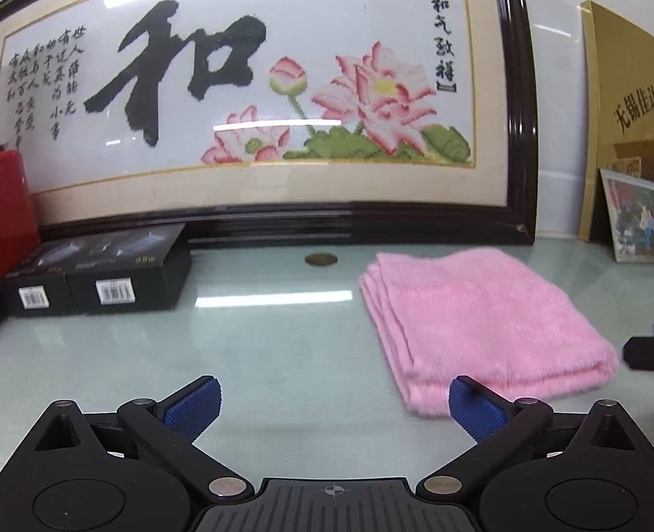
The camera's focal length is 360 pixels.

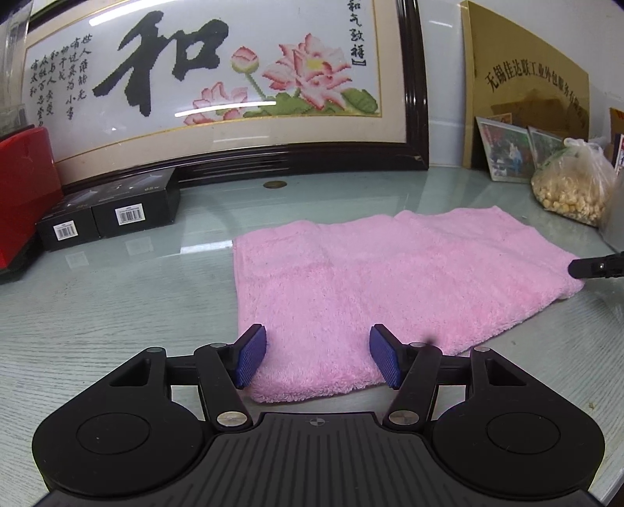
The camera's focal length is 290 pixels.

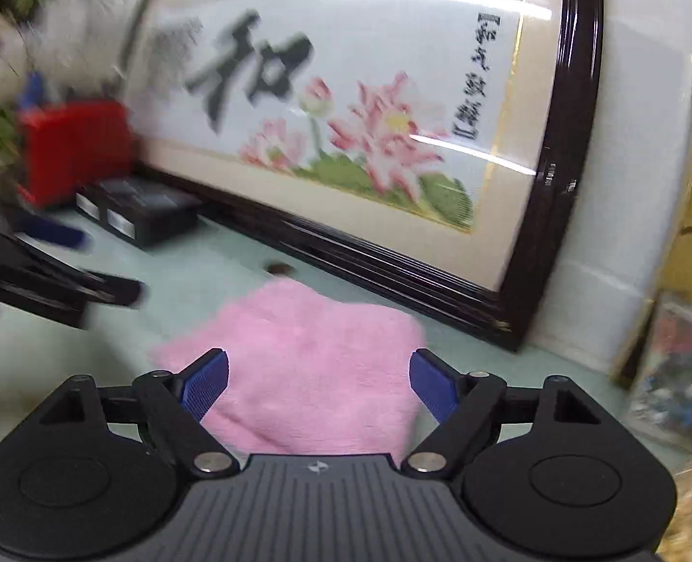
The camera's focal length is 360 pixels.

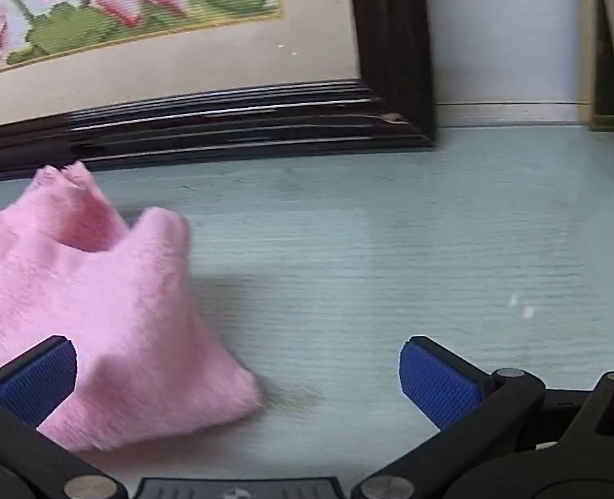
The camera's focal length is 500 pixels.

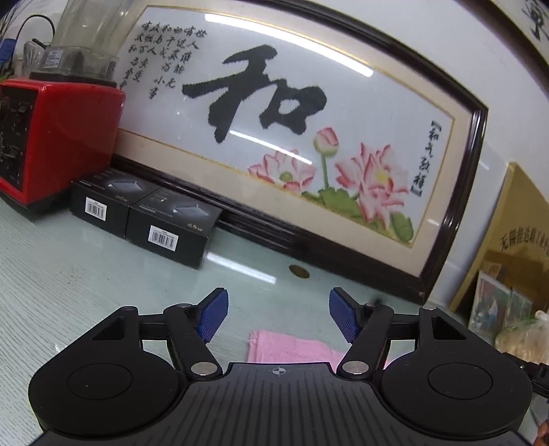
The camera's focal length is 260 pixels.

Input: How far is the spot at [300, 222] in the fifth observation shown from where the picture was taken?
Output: about 417 millimeters
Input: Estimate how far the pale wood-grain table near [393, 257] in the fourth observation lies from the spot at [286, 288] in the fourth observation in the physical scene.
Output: about 57 millimeters
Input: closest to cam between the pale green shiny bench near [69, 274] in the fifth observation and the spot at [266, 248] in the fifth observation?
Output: the pale green shiny bench near [69, 274] in the fifth observation
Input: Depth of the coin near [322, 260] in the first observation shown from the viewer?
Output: about 387 millimeters
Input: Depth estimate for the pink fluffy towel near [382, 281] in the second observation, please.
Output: about 191 millimeters
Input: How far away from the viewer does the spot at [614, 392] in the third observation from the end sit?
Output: about 305 millimeters
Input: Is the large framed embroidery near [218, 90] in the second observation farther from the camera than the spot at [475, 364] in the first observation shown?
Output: yes
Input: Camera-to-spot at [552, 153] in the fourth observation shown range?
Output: about 312 millimeters
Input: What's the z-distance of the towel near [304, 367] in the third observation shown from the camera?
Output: about 241 millimeters
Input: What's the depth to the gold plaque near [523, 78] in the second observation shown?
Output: about 453 millimeters
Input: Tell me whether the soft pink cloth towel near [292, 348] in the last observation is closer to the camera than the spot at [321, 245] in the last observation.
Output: yes
